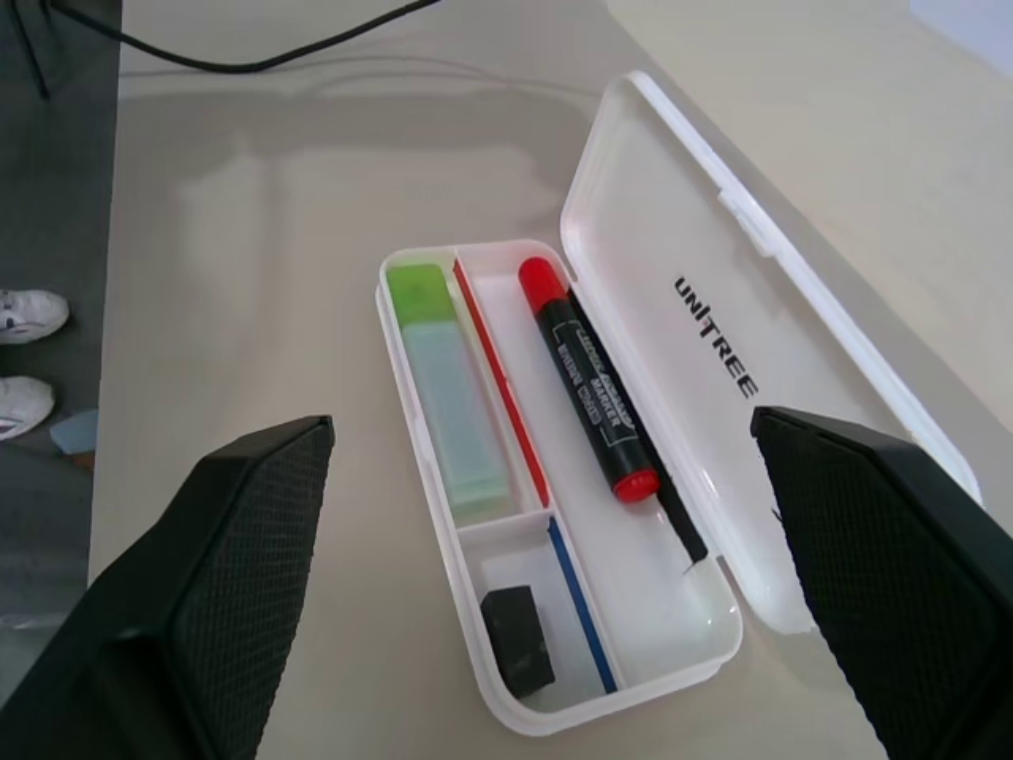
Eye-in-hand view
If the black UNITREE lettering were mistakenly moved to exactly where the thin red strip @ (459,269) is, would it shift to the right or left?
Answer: left
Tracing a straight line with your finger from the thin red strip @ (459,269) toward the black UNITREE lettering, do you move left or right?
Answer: right
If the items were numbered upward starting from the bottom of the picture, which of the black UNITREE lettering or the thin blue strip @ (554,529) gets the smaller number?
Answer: the thin blue strip
